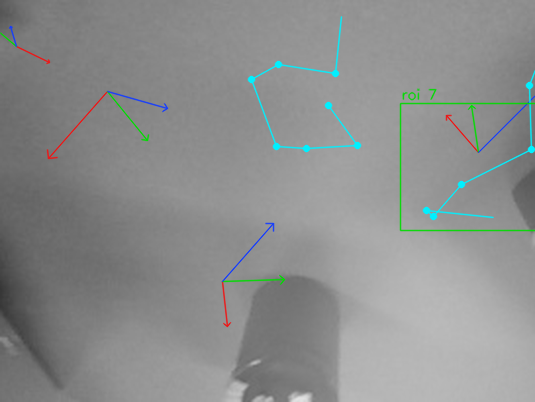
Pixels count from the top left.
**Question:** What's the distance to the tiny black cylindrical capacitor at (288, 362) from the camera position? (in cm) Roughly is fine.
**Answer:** Roughly 19 centimetres.

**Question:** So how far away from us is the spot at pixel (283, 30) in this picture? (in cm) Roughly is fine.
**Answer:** Depth: 21 centimetres.

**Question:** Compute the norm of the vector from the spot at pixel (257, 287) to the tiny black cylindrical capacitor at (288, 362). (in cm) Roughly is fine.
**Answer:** Somewhere around 5 centimetres.

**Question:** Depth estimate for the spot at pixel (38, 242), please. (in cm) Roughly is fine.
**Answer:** About 24 centimetres from the camera.

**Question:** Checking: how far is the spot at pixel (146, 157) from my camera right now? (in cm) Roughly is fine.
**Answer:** The camera is 22 centimetres from the spot at pixel (146, 157).

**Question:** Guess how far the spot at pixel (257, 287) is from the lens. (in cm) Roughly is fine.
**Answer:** Looks like 24 centimetres.

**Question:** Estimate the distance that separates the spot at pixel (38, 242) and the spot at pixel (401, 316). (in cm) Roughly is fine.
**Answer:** It's about 11 centimetres.

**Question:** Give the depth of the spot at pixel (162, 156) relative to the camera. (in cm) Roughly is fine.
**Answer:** It's 22 centimetres away.

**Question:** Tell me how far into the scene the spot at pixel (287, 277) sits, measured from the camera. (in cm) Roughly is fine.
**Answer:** 23 centimetres, roughly.

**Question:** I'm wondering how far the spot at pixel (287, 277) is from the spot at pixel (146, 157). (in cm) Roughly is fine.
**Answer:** Approximately 6 centimetres.

